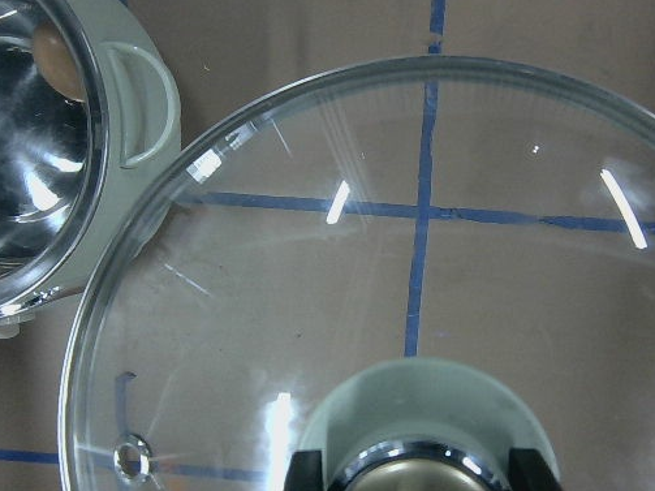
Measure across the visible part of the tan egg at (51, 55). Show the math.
Real size ≈ 5.2 cm
Edge pixels: (37, 27), (73, 100)
Size in pixels = √((73 - 37)² + (100 - 27)²) = 81 px
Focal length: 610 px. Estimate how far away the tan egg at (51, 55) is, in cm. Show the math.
Depth = focal length × real size / size in pixels = 610 × 5.2 / 81 = 39.2 cm
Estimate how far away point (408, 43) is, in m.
0.46
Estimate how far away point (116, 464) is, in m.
0.21
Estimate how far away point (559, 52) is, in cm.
45.2
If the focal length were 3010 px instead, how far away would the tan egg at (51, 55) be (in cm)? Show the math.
Depth = focal length × real size / size in pixels = 3010 × 5.2 / 81 = 193.2 cm
